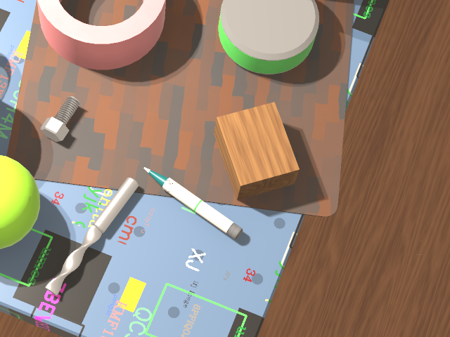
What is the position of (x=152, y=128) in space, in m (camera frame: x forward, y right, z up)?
(1.016, -0.061, 0.034)

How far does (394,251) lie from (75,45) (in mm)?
767

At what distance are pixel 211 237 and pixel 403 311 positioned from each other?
2.262 feet

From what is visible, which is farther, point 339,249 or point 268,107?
point 339,249

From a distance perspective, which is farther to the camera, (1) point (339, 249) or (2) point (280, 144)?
(1) point (339, 249)

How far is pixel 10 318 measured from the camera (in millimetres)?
1569

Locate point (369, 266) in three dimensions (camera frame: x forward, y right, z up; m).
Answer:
(1.633, 0.196, -0.133)

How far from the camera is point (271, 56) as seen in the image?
1012mm

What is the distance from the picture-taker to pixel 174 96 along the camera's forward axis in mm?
1029

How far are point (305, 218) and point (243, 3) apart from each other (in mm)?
666

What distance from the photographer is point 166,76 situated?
3.395 feet

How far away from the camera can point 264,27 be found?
1020mm

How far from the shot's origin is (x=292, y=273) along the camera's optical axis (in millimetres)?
1621

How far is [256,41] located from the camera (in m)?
1.01

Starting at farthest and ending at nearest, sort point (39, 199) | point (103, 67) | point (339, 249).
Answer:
1. point (339, 249)
2. point (103, 67)
3. point (39, 199)

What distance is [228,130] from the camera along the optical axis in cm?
98.4
